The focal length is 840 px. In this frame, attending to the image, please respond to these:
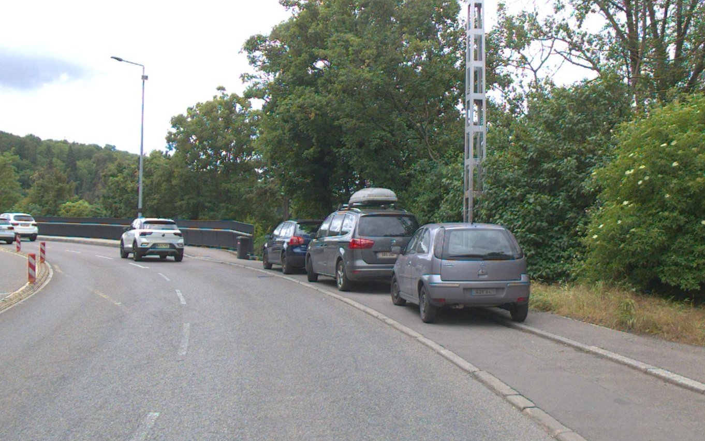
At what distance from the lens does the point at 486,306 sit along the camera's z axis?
12.6m

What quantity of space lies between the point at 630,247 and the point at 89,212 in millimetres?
51314

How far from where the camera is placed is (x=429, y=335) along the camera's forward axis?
10.9 metres

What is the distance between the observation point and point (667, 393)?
284 inches

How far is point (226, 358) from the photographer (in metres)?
9.59

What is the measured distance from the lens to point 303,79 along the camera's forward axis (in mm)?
24300

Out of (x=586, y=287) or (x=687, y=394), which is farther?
(x=586, y=287)

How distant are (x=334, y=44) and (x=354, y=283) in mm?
5946

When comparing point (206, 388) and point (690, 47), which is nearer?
point (206, 388)

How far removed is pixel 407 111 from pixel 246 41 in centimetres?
611

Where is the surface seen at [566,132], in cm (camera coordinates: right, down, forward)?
(408, -160, 1581)

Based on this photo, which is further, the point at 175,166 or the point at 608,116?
the point at 175,166

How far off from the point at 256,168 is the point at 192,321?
1508 inches

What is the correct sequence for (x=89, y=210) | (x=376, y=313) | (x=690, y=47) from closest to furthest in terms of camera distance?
(x=376, y=313), (x=690, y=47), (x=89, y=210)

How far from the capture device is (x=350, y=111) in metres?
20.8

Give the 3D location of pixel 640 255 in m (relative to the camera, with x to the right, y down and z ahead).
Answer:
(4.26, 0.50, 12.26)

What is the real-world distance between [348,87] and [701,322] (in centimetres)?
1145

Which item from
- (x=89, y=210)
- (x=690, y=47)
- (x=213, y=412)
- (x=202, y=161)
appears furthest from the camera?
(x=89, y=210)

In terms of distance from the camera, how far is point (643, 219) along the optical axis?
40.7ft

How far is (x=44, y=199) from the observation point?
225ft

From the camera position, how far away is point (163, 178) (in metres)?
53.3

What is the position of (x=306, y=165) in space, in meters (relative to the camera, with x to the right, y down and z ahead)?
(-1.59, -1.81, 28.71)

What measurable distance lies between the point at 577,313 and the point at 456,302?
2155 millimetres
